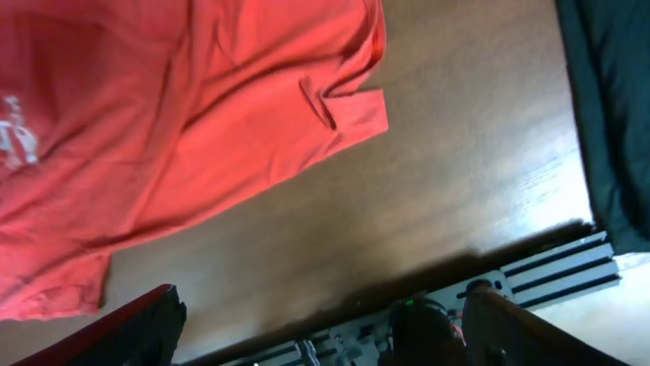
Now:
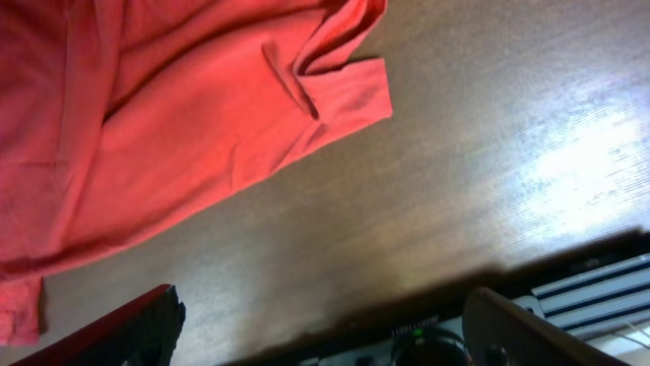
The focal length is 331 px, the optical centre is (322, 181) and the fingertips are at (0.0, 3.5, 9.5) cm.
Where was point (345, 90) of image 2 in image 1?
[355, 110]
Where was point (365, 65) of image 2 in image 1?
[369, 93]
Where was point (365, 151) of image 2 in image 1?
[369, 156]
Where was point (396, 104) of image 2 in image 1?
[391, 121]
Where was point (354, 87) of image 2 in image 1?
[362, 108]
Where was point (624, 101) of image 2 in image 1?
[555, 121]
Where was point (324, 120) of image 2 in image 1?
[340, 130]
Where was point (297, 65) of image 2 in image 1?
[322, 91]
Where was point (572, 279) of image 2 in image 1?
[530, 258]
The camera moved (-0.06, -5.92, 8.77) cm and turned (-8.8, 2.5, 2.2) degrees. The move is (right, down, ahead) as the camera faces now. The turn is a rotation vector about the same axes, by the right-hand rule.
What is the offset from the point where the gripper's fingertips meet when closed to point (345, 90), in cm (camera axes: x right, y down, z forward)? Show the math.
Same point in image 1: (355, 110)
Lens distortion: small
With the camera's turn undone = (355, 110) rotated by (8.8, -2.5, -2.2) degrees = (338, 54)
Parallax in y = 54 − 90 = -36 px
Pixels from centre = 54 − 181 = -127 px
Depth = (focal length × move down − pixels from centre × move ahead) / parallax = (331 × (-5.92) − (-127) × 8.77) / (-36) = (-1959.52 − (-1113.79)) / (-36) = -845.73 / (-36) = 23.5 cm
Right of the camera = (x − centre x) × depth / focal length = (345 − 322) × 23.5 / 331 = 1.6 cm
Down from the camera = (y − centre y) × depth / focal length = (90 − 181) × 23.5 / 331 = -6.5 cm
From the fingertips = (right, down, depth) − fingertips = (1.6, -6.5, 23.5) − (0.0, 3.5, 9.5) = (1.6, -10.0, 14.0) cm
Would the fingertips close on that exact spot? no
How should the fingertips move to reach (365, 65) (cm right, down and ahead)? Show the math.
Same point in image 1: (369, 93)
Lens distortion: small
With the camera's turn undone = (369, 93) rotated by (8.8, -2.5, -2.2) degrees = (352, 35)
Parallax in y = 35 − 65 = -30 px
Pixels from centre = 35 − 181 = -146 px
Depth = (focal length × move down − pixels from centre × move ahead) / parallax = (331 × (-5.92) − (-146) × 8.77) / (-30) = (-1959.52 − (-1280.42)) / (-30) = -679.1 / (-30) = 22.6 cm
Right of the camera = (x − centre x) × depth / focal length = (365 − 322) × 22.6 / 331 = 2.9 cm
Down from the camera = (y − centre y) × depth / focal length = (65 − 181) × 22.6 / 331 = -7.9 cm
From the fingertips = (right, down, depth) − fingertips = (2.9, -7.9, 22.6) − (0.0, 3.5, 9.5) = (2.9, -11.4, 13.1) cm
Would the fingertips close on that exact spot? no
